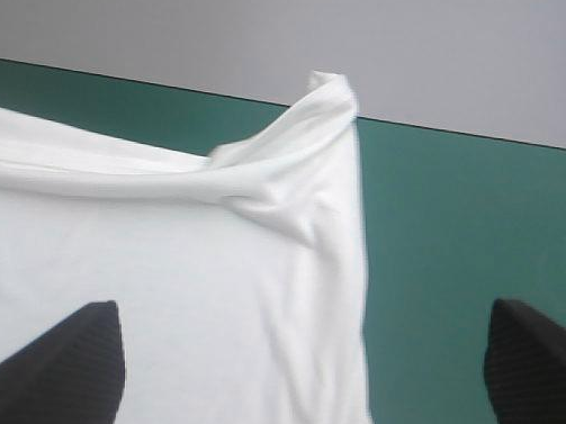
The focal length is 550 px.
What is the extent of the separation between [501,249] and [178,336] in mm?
274

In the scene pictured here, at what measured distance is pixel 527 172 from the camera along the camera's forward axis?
0.504 m

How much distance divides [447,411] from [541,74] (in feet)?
1.084

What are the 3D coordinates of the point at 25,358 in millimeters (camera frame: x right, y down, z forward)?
(-43, 24, 95)

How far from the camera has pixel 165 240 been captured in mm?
428

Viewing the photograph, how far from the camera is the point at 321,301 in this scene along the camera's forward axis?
0.425 meters

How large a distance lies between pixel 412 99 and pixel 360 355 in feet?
0.819

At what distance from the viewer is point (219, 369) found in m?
0.393

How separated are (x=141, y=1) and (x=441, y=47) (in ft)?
0.934

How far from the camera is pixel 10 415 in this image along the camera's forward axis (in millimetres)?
81

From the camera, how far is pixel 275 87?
51.4 centimetres

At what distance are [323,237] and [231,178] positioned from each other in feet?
0.285

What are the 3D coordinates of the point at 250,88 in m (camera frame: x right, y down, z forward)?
(-0.030, -0.115, 0.513)

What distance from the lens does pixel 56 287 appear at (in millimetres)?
399

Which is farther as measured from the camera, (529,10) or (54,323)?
(529,10)

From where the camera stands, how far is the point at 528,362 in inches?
4.02

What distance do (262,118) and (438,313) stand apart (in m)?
0.224

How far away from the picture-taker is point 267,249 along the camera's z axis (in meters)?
0.433

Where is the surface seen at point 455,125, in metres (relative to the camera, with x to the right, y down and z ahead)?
(0.162, -0.082, 0.520)
